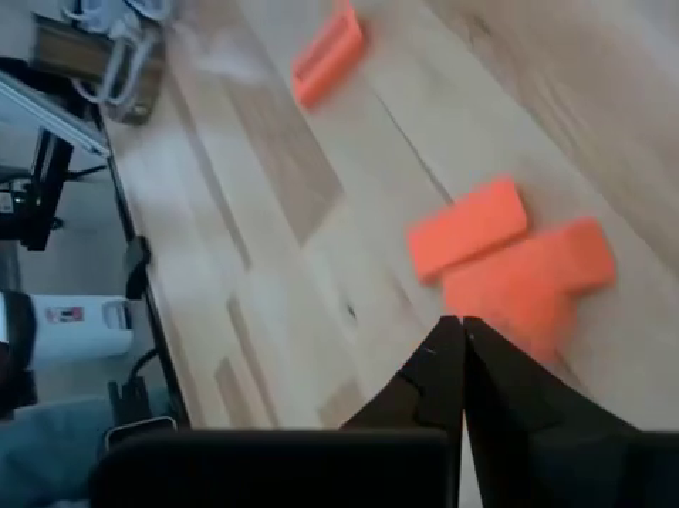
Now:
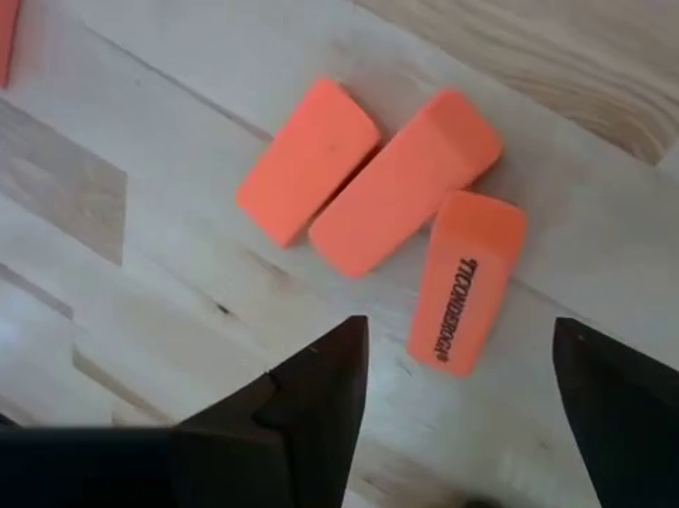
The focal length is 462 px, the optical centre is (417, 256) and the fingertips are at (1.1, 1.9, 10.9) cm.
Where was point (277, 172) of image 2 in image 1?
[443, 225]
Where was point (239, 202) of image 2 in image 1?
[407, 235]
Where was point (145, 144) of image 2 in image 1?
[369, 176]
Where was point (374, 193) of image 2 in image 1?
[502, 266]
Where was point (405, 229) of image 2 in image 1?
[513, 302]
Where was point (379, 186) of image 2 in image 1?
[509, 263]
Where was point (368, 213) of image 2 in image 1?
[491, 279]
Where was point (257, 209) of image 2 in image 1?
[416, 245]
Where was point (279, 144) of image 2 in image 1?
[455, 208]
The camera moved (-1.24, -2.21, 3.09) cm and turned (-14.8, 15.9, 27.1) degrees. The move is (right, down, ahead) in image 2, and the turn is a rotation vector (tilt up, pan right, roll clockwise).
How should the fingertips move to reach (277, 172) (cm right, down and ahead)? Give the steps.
Match in image 1: (443, 225)
Lens distortion: small
Without the rotation = (443, 225) rotated by (14.8, -15.9, -27.1) degrees = (267, 124)
Shift in y = 124 − 172 = -48 px
Pixels from centre = 124 − 256 = -132 px
Depth = (focal length × move down − pixels from centre × move ahead) / shift = (462 × (-2.21) − (-132) × 3.09) / (-48) = (-1021.02 − (-407.88)) / (-48) = -613.14 / (-48) = 12.8 cm
Right of the camera = (x − centre x) × depth / focal length = (277 − 417) × 12.8 / 462 = -3.9 cm
Down from the camera = (y − centre y) × depth / focal length = (172 − 256) × 12.8 / 462 = -2.3 cm
From the fingertips = (right, down, depth) − fingertips = (-3.9, -2.3, 12.8) − (1.1, 1.9, 10.9) = (-5.0, -4.2, 1.9) cm
Between the fingers? no
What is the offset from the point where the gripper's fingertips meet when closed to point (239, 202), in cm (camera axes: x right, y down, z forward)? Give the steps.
Match in image 1: (407, 235)
Lens distortion: small
Without the rotation = (407, 235) rotated by (14.8, -15.9, -27.1) degrees = (236, 151)
Shift in y = 151 − 202 = -51 px
Pixels from centre = 151 − 256 = -105 px
Depth = (focal length × move down − pixels from centre × move ahead) / shift = (462 × (-2.21) − (-105) × 3.09) / (-51) = (-1021.02 − (-324.45)) / (-51) = -696.57 / (-51) = 13.7 cm
Right of the camera = (x − centre x) × depth / focal length = (239 − 417) × 13.7 / 462 = -5.3 cm
Down from the camera = (y − centre y) × depth / focal length = (202 − 256) × 13.7 / 462 = -1.6 cm
From the fingertips = (right, down, depth) − fingertips = (-5.3, -1.6, 13.7) − (1.1, 1.9, 10.9) = (-6.4, -3.5, 2.8) cm
Between the fingers? no
